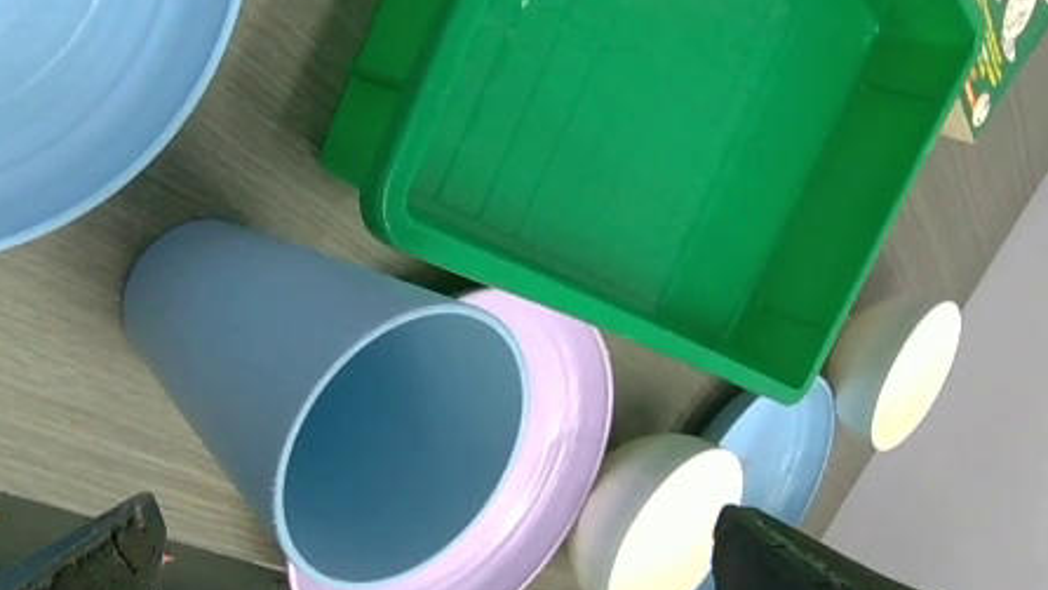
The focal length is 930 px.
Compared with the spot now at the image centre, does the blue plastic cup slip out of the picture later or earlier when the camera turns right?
earlier

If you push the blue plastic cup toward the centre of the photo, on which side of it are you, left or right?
left

